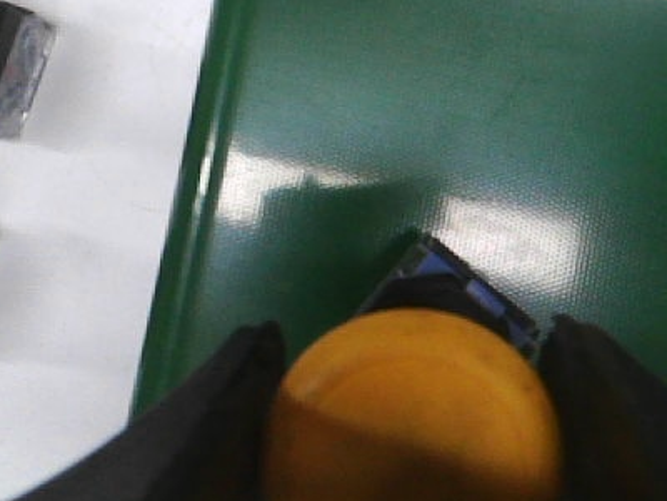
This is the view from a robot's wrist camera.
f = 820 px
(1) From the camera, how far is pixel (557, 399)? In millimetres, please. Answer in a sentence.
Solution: The estimated depth of pixel (557, 399) from the camera is 117mm.
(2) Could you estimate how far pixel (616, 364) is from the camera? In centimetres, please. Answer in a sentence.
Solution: Along the camera's viewing axis, pixel (616, 364) is 10.5cm out.
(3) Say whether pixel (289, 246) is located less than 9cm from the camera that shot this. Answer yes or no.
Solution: no
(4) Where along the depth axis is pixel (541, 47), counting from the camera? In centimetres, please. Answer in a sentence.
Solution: The distance between the lens and pixel (541, 47) is 17.5cm.
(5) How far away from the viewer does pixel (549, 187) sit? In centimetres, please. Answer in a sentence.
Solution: The distance between the lens and pixel (549, 187) is 17.7cm.
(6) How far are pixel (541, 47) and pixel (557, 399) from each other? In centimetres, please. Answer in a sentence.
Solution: The distance of pixel (541, 47) from pixel (557, 399) is about 8.9cm.
